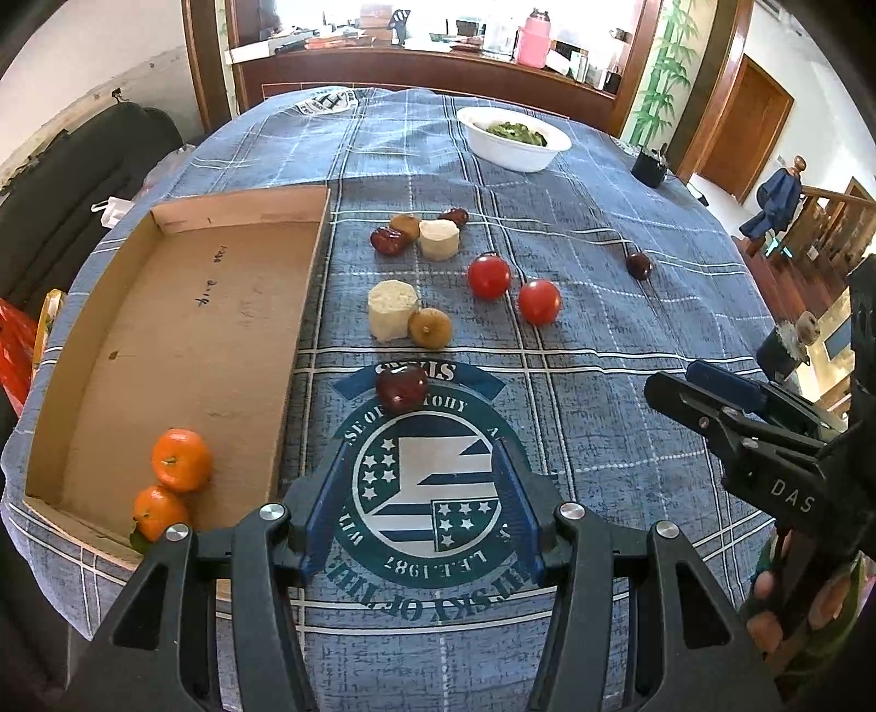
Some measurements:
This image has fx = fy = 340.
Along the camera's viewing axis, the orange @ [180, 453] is 14.0cm out.
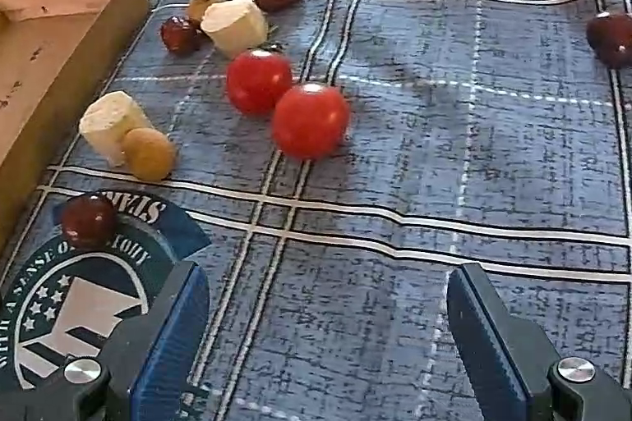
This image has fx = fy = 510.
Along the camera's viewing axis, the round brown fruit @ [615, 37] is 20.4cm out.
